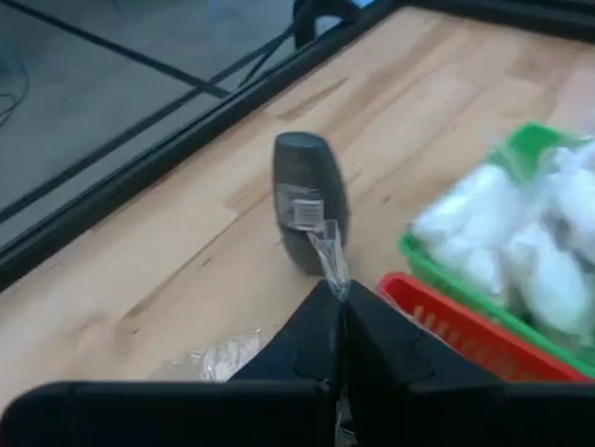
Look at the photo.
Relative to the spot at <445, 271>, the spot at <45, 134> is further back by 1.81 meters.
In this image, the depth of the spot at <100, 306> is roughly 0.29 meters.
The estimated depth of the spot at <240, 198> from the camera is 0.35 meters.
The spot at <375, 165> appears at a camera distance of 0.35 meters.
